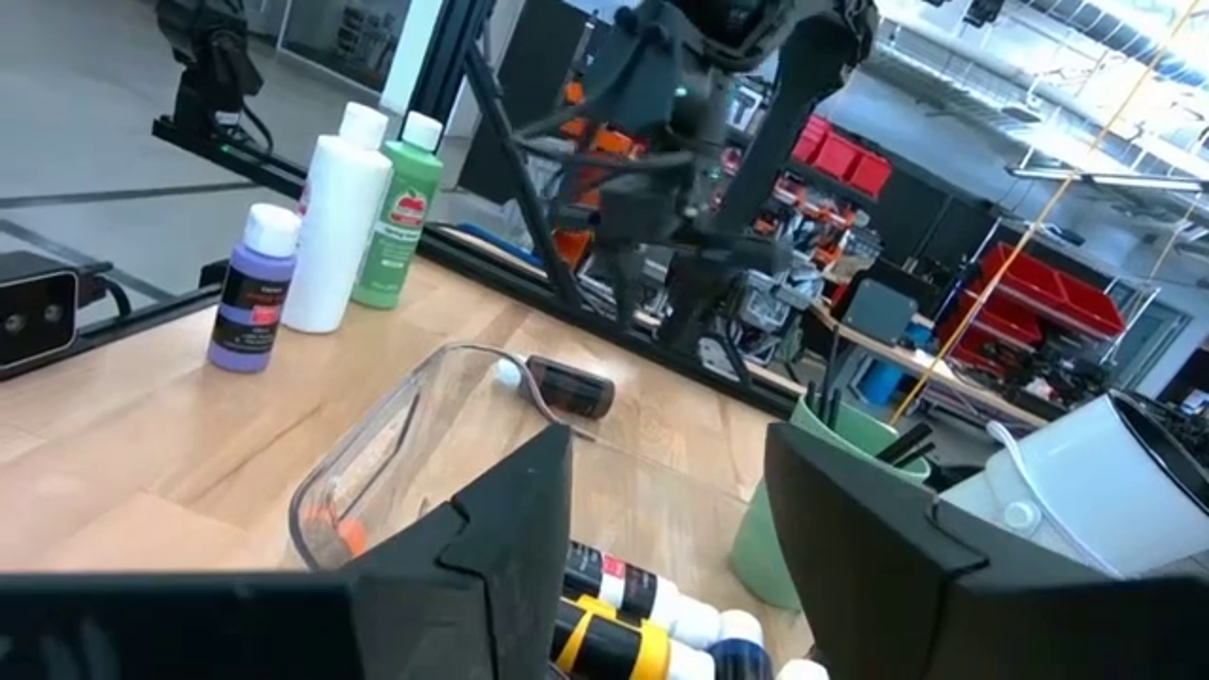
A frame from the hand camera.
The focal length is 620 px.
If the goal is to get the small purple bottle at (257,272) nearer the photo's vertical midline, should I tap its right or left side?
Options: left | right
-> left
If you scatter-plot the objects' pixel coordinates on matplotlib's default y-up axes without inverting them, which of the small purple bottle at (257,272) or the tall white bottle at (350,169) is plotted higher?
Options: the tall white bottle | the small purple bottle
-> the small purple bottle
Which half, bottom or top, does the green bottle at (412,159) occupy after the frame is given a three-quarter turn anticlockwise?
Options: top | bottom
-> top
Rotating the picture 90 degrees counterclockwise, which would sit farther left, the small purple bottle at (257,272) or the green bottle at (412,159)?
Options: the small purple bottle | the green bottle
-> the green bottle
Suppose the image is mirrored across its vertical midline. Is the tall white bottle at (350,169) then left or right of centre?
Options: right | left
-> right
